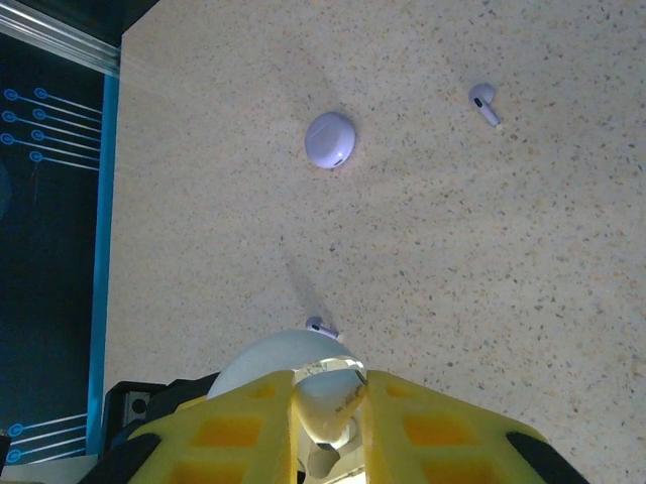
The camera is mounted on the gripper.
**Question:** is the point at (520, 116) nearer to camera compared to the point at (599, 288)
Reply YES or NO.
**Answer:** NO.

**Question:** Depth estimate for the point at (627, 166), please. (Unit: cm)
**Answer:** Approximately 22.4 centimeters.

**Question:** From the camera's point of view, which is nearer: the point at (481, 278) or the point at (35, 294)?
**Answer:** The point at (481, 278).

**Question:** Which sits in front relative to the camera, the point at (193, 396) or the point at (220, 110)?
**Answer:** The point at (193, 396).

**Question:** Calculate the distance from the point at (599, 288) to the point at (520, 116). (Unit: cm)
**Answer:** Approximately 12.1 centimeters.

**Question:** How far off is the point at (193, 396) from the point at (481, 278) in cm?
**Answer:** Approximately 20.6 centimeters.

